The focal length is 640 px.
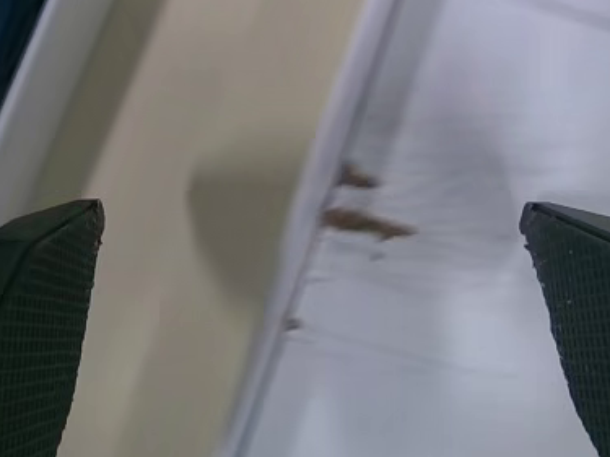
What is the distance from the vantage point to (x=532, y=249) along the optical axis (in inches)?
3.96

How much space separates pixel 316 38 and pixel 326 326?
53 millimetres

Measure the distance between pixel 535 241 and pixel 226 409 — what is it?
2.47 inches

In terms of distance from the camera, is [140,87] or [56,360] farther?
[140,87]

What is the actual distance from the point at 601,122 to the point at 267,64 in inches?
2.34

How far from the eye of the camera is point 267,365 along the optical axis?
0.397ft

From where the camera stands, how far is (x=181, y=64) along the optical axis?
0.393 feet

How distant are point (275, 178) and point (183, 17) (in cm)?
3.6

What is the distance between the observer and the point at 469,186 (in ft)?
0.380

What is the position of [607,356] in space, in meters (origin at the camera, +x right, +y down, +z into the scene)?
(0.037, 0.015, 0.083)

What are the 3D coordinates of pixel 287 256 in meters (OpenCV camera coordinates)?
(-0.003, 0.005, 0.120)

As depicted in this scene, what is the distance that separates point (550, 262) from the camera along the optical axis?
0.317 feet

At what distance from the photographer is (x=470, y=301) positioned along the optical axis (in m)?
0.117

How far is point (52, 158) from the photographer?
0.121 m

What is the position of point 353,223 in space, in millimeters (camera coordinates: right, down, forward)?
(9, -1, 118)

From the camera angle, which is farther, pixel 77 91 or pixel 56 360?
pixel 77 91

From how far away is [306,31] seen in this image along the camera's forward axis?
0.384ft

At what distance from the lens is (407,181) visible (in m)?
0.117

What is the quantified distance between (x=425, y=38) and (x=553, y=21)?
0.072 ft

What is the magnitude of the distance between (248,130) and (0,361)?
6.7 cm
